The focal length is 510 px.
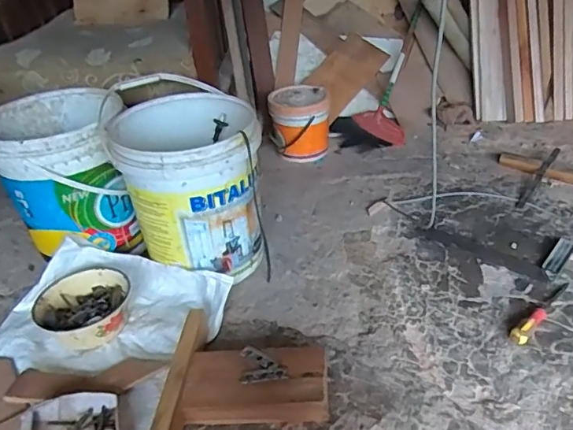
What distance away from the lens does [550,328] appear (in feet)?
3.25

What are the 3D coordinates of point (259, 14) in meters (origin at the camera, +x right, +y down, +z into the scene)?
(-0.107, -0.799, 2.047)

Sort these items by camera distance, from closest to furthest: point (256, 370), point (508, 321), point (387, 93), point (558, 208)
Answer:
point (256, 370), point (508, 321), point (558, 208), point (387, 93)

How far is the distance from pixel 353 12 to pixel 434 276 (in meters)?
1.31

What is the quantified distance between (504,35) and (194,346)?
4.859ft

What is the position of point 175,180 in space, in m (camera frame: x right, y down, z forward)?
(-0.211, -0.065, 0.989)

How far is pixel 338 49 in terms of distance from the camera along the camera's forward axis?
76.82 inches

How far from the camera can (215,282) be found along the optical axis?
1.08 metres

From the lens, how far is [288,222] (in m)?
1.39

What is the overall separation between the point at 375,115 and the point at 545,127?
23.44 inches

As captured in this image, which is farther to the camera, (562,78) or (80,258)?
(562,78)

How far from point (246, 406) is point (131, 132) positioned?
62.9 cm

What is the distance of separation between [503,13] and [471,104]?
319 millimetres

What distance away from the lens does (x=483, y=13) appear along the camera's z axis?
1755 mm

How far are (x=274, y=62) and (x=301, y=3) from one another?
0.28 meters

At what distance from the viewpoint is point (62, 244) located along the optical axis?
1.16 meters

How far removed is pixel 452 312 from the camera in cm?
106.0

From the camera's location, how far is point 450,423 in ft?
2.76

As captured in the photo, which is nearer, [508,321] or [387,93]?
[508,321]

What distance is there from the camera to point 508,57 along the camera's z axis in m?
1.72

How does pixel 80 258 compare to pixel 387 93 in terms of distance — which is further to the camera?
pixel 387 93

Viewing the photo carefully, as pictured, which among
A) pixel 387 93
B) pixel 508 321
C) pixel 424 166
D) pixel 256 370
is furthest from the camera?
pixel 387 93

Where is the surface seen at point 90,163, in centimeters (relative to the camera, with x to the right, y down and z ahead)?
(-41.5, -10.9, 111.4)
